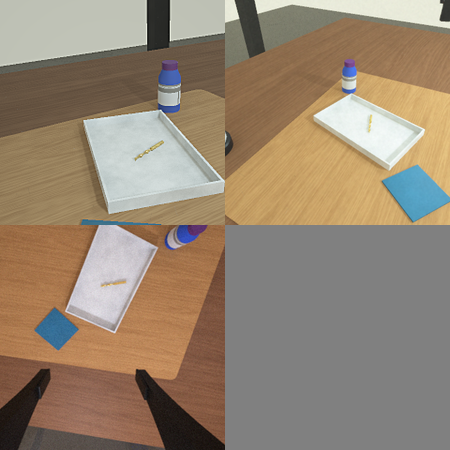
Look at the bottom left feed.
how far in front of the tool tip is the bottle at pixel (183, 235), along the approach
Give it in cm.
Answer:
22.3 cm
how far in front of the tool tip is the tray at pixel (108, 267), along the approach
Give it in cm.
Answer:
28.8 cm
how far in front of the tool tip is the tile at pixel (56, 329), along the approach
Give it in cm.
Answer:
28.4 cm
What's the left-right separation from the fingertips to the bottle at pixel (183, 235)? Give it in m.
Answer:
0.181 m to the right
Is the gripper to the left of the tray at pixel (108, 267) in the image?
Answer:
yes
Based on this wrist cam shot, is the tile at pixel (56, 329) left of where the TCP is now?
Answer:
yes
